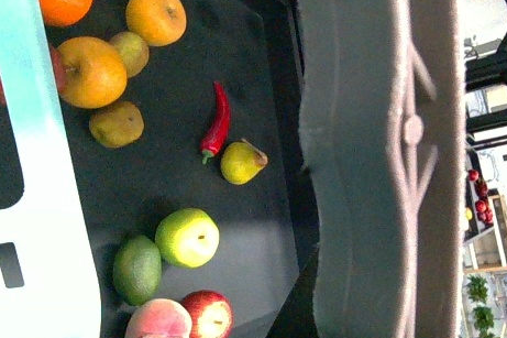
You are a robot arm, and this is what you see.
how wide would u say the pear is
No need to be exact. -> Around 8 cm
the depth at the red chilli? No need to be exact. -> Around 75 cm
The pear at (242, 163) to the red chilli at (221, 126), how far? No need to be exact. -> Around 7 cm
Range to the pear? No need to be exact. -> Around 74 cm
